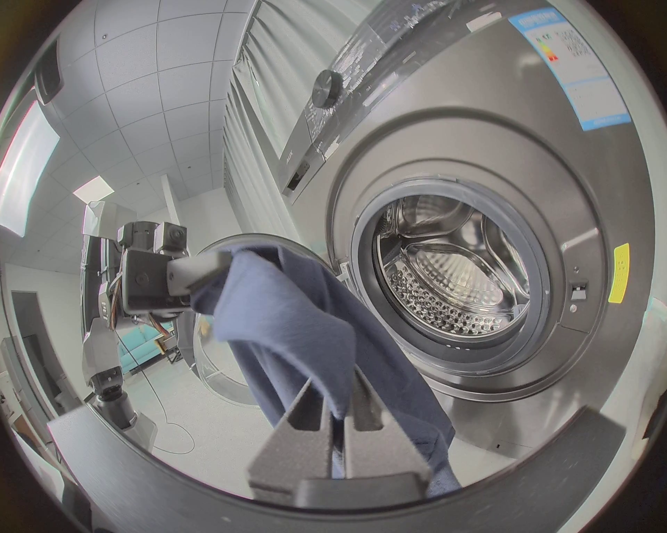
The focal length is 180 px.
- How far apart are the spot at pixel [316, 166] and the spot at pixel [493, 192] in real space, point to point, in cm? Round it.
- Approximately 27 centimetres
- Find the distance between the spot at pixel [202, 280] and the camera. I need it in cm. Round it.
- Approximately 11 centimetres
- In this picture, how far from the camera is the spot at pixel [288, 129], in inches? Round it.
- Approximately 41 inches
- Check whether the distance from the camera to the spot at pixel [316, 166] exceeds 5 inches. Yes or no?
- Yes
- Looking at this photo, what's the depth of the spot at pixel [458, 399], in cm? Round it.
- Approximately 25 centimetres
